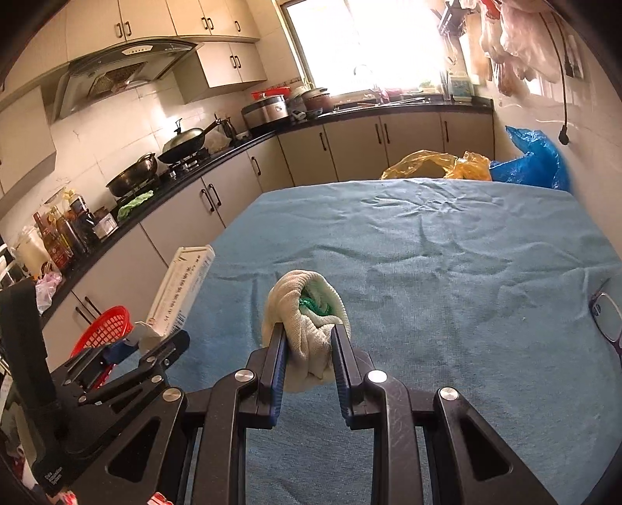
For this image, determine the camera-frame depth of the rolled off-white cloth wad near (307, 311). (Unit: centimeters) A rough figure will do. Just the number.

13

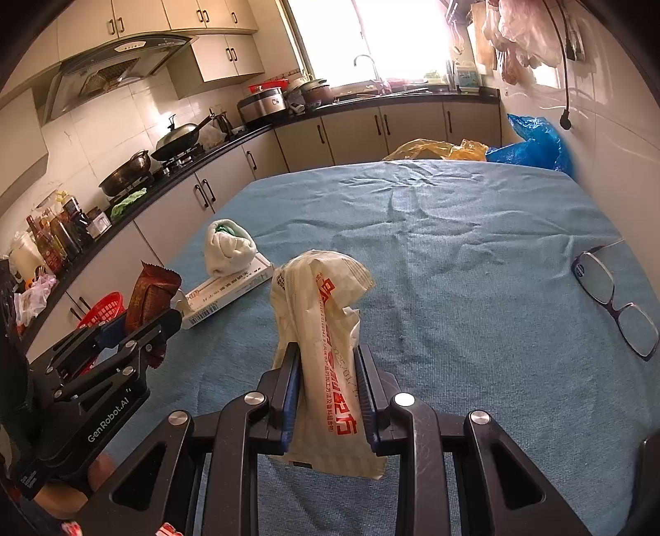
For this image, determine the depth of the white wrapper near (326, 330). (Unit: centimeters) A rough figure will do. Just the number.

11

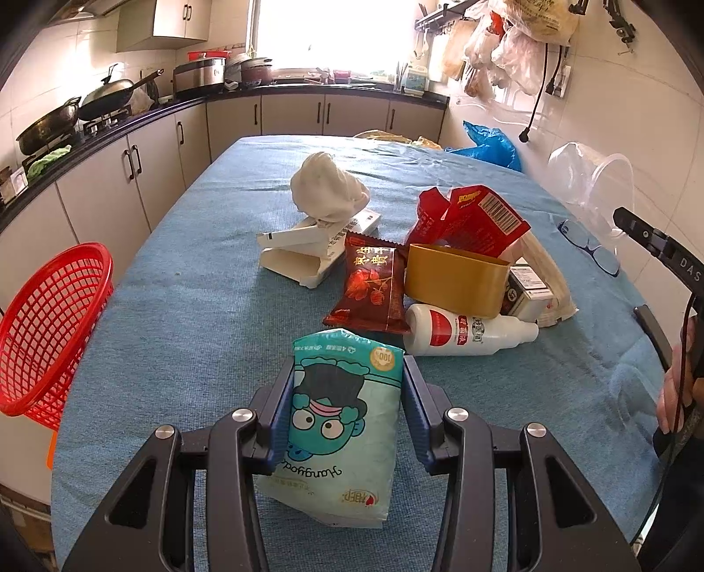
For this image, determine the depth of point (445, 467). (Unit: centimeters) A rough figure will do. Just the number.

6

